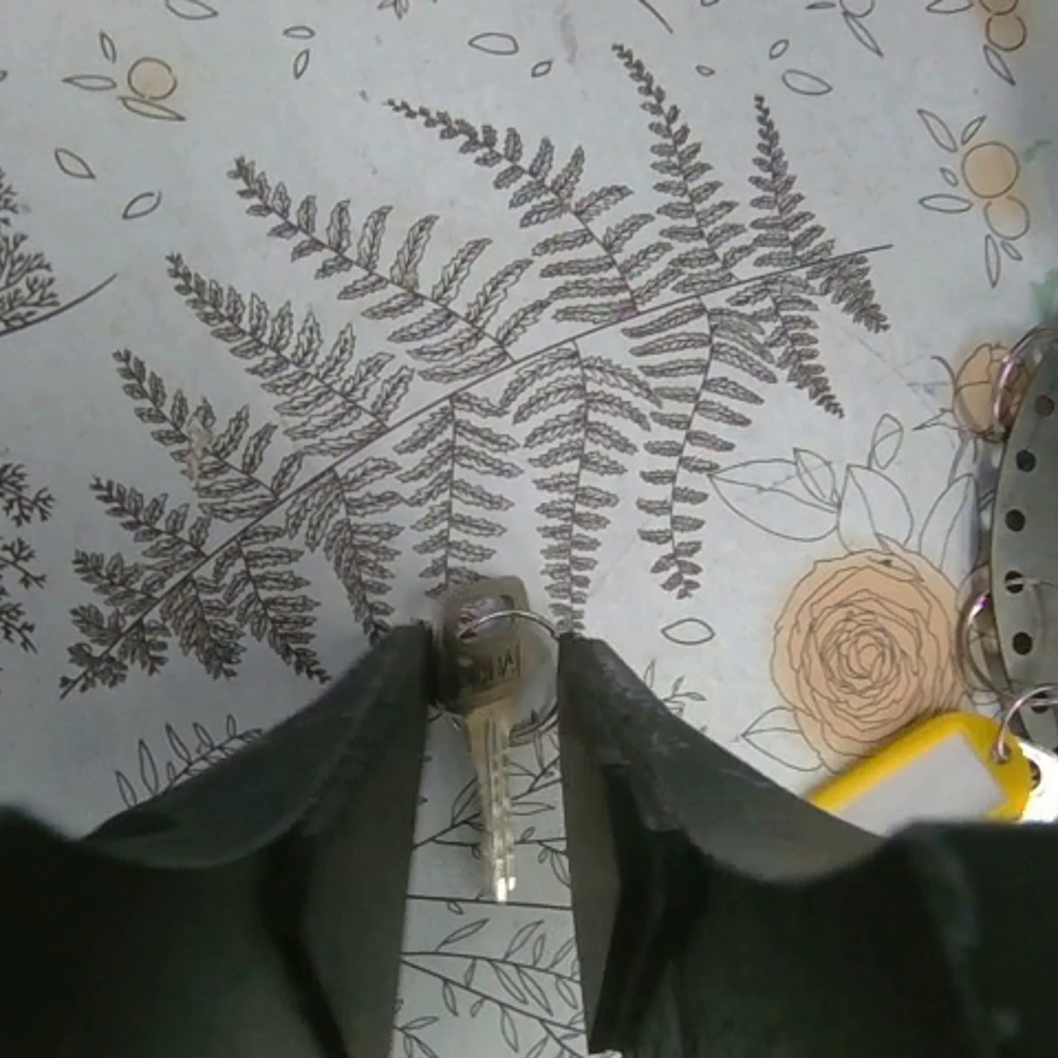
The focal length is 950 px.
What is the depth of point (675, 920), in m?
0.06
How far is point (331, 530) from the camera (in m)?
0.16
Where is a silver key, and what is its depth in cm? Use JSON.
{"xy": [481, 638], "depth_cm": 15.9}
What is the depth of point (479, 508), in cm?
16.1
